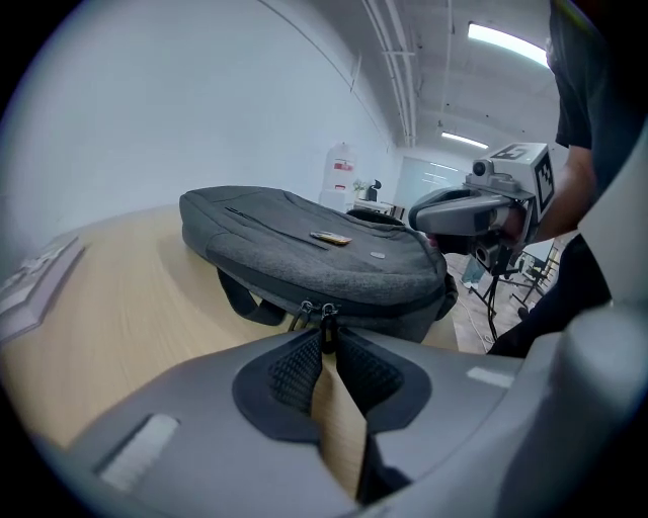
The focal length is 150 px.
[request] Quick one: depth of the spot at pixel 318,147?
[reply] About 46.1 in.
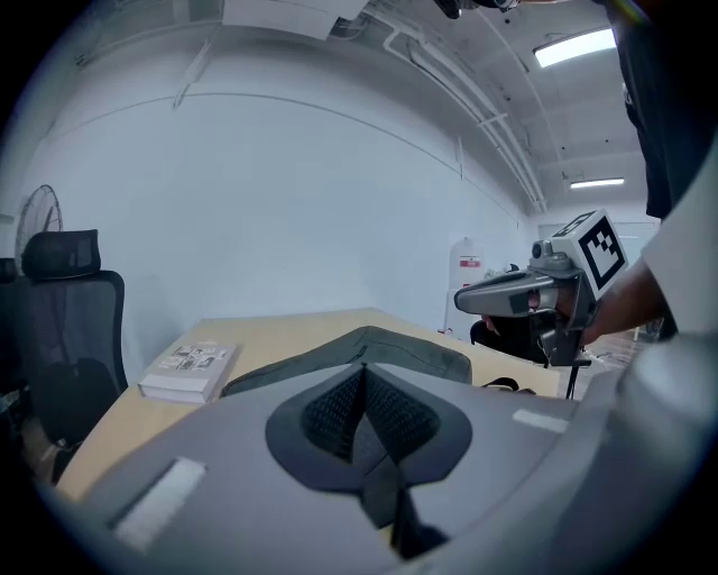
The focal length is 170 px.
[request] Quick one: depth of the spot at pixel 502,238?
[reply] About 80.3 in.
